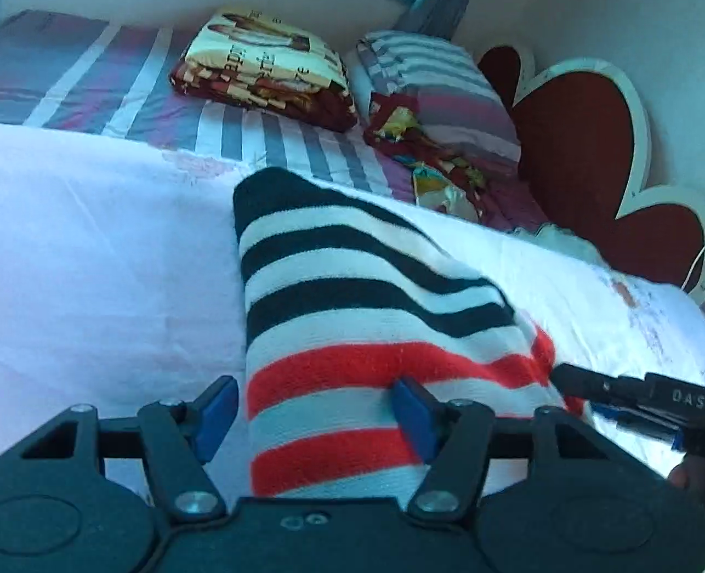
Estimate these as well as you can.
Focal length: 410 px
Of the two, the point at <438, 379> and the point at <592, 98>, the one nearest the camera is the point at <438, 379>.
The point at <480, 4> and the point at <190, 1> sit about 47 inches from each other.
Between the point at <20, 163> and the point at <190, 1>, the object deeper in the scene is the point at <190, 1>.
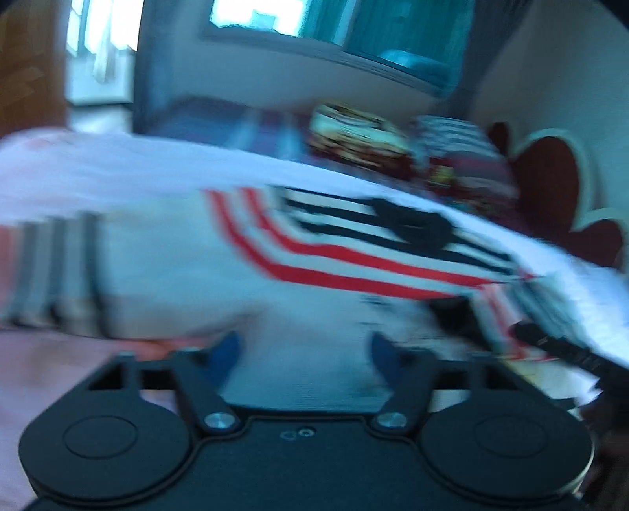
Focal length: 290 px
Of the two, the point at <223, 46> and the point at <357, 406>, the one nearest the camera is the point at <357, 406>.
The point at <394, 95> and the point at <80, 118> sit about 118 inches from each other.
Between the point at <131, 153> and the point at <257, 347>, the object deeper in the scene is the point at <131, 153>.
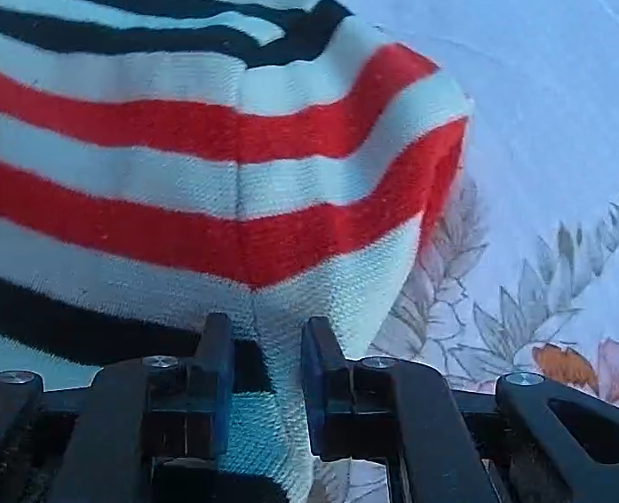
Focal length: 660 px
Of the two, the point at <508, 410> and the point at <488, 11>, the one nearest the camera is the point at <508, 410>.
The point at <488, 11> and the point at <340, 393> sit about 9 inches from each other.
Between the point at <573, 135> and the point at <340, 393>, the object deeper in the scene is the point at <573, 135>.
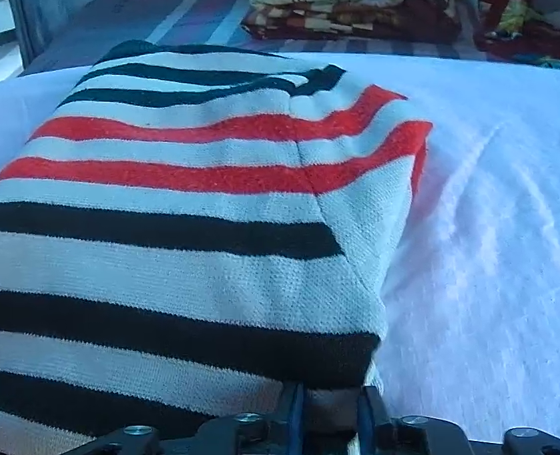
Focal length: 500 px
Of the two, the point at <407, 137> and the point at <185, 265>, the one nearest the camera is the point at <185, 265>.
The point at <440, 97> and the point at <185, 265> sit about 9 inches from each other.
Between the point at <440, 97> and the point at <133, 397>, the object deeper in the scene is the point at <440, 97>.
